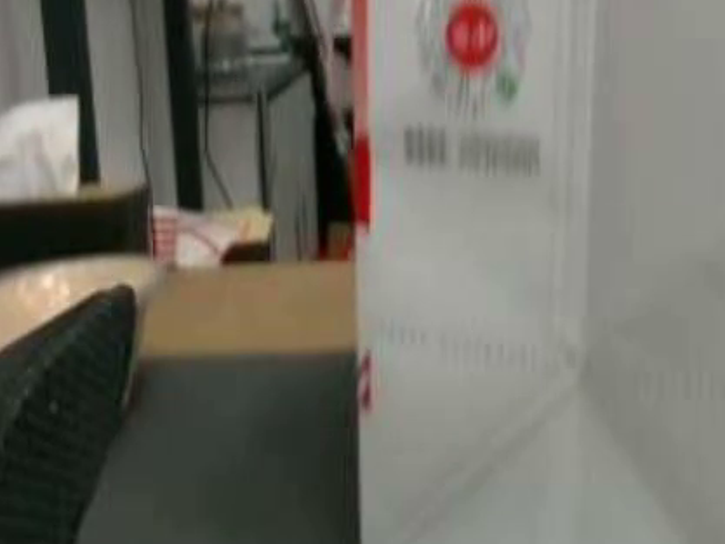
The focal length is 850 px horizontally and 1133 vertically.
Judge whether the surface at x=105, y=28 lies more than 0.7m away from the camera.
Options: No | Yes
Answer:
Yes
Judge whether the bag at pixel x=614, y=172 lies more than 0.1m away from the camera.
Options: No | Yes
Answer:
Yes
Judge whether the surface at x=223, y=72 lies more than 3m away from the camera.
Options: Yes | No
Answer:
No
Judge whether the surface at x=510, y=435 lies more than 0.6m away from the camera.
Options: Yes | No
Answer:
No
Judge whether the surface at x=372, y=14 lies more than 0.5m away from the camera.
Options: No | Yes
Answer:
No
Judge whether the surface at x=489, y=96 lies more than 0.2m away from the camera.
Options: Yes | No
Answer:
Yes
